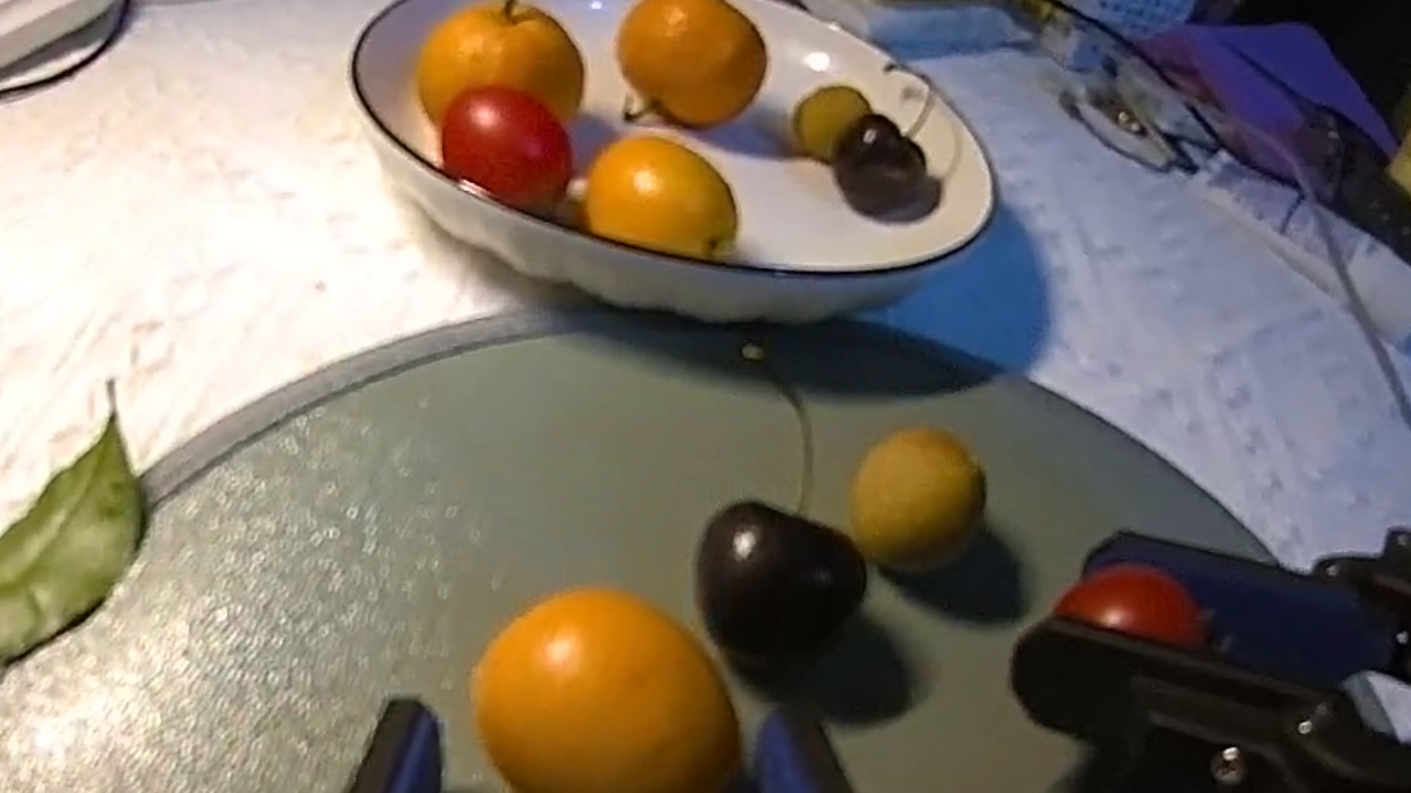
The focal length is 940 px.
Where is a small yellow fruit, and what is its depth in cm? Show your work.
Position in the image: (916, 485)
Edges: (917, 429), (917, 571)
Apparent size = 571 − 429 = 142 px
Real size ≈ 2.5 cm
Depth = focal length × real size ÷ apparent size = 940 × 2.5 ÷ 142 = 16.5 cm
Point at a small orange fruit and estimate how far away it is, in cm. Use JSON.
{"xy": [601, 712], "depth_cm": 11.3}
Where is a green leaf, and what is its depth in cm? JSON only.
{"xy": [60, 561], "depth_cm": 14.1}
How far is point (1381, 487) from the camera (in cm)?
23.0
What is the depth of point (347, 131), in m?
0.25
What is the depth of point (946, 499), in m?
0.16
